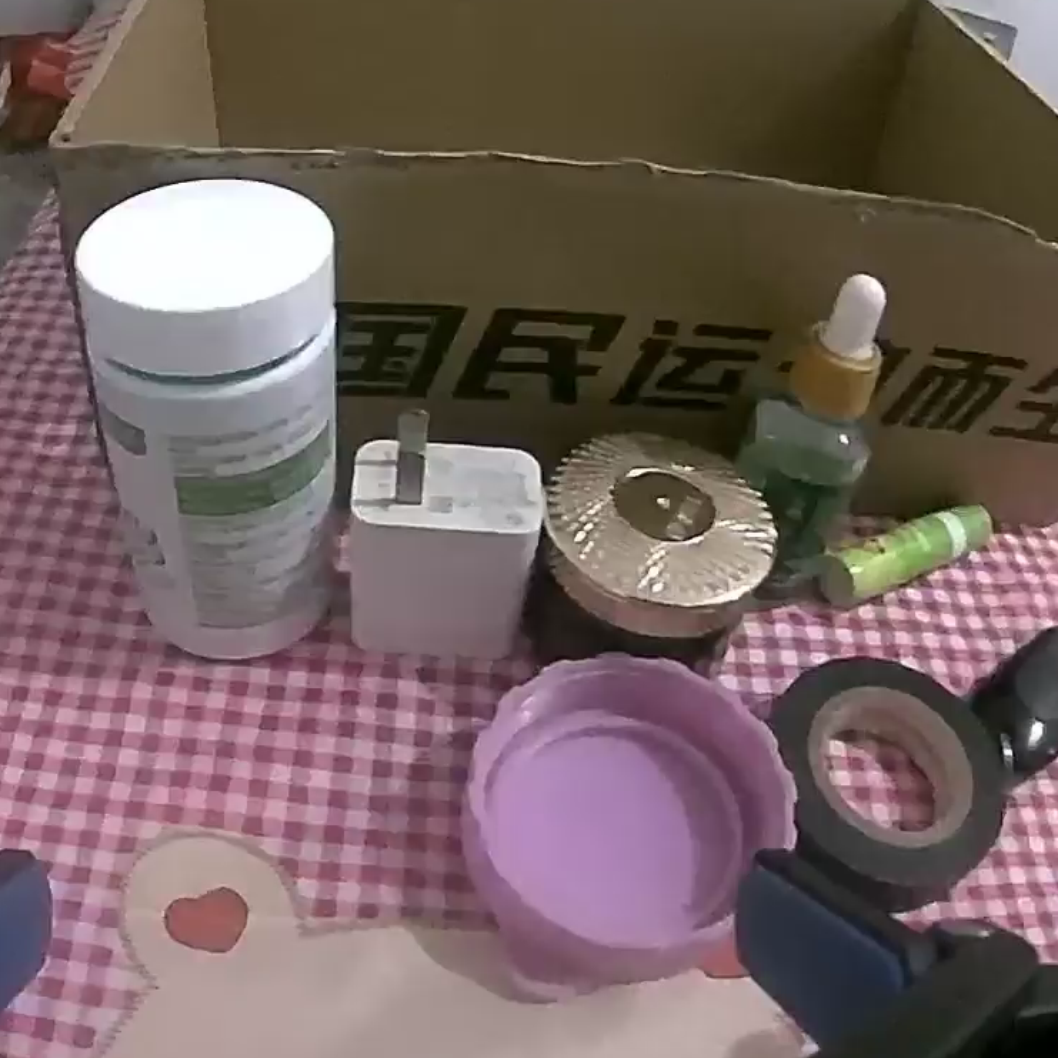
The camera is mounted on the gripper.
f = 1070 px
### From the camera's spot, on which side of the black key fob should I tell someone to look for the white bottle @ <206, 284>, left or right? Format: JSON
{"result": "left"}

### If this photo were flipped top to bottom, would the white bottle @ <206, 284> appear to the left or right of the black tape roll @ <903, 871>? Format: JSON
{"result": "left"}

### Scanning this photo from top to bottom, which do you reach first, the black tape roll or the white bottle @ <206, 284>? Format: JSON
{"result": "the white bottle"}

